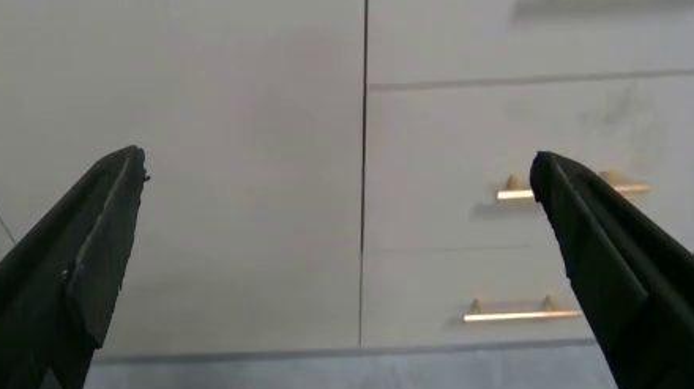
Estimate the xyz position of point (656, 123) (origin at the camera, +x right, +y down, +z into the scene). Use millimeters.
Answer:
(261, -61, 456)

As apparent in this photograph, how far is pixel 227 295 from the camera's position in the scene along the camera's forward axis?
594 mm

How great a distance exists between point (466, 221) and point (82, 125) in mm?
365

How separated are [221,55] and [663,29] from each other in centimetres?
32.4

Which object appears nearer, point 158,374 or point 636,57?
point 636,57

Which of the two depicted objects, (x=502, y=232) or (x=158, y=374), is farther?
(x=158, y=374)

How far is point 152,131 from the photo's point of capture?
16.37 inches

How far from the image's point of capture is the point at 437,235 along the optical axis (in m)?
0.538

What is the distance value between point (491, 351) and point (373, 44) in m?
0.562

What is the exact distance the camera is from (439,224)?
52.6cm

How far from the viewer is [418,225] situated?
1.723 ft

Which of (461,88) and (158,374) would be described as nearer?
(461,88)

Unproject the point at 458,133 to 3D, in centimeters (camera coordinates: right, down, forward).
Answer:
(9.3, -5.2, 44.4)

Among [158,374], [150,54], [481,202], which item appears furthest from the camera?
[158,374]

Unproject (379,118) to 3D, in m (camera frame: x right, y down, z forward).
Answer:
(0.026, -0.062, 0.425)

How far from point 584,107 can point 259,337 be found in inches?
18.40

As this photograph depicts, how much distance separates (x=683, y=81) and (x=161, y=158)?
431mm

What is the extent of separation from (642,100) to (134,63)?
40.3 cm

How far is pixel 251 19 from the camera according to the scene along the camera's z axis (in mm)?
354

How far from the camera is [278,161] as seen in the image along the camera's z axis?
451mm

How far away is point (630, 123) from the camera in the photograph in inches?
17.85

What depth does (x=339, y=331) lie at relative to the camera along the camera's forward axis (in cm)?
66.6

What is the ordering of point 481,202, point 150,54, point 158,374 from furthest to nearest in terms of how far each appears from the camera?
point 158,374 → point 481,202 → point 150,54
